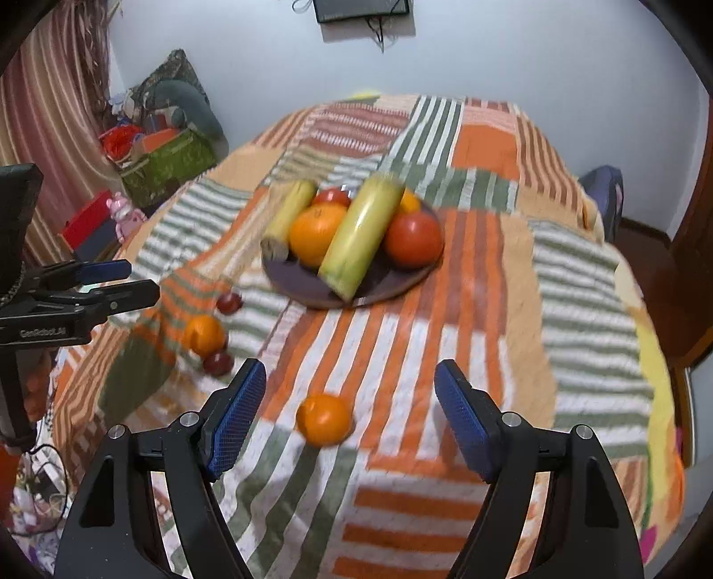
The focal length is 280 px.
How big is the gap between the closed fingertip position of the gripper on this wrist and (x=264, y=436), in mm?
87

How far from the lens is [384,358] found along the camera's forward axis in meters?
0.191

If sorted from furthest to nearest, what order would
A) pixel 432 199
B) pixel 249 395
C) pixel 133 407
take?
pixel 432 199, pixel 133 407, pixel 249 395

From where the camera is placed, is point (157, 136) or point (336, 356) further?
point (157, 136)

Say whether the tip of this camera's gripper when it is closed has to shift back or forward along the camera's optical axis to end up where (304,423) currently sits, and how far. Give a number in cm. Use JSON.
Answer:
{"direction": "forward", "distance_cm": 1.9}

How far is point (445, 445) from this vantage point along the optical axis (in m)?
0.140

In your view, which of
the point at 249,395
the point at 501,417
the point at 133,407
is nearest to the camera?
the point at 501,417

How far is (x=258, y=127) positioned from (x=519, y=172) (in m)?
1.401

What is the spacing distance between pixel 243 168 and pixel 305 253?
305 millimetres

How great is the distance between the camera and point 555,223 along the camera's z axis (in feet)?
0.803

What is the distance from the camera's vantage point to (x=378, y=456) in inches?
5.70

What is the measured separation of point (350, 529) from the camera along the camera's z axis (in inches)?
4.32

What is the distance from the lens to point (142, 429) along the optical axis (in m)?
0.157

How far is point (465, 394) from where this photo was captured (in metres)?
0.085

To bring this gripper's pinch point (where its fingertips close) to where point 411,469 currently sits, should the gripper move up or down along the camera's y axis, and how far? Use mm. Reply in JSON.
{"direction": "down", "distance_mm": 66}

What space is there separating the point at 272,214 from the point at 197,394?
0.762 ft

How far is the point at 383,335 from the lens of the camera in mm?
205

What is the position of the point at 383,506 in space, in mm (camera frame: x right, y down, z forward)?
(20, 117, 120)

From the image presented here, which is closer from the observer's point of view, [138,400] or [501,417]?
[501,417]

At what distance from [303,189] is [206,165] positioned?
1473 millimetres

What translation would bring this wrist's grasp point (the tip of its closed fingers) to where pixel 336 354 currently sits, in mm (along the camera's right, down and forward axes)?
(-10, 7, 71)

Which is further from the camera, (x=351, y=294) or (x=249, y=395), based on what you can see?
(x=351, y=294)

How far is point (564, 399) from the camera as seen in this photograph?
0.130 m

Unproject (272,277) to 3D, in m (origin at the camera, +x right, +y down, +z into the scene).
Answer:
(-0.073, -0.018, 0.259)

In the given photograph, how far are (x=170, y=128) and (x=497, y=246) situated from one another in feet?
5.347

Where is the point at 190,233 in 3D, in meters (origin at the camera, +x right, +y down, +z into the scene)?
(-0.235, -0.093, 0.355)

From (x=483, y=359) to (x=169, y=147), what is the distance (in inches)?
63.00
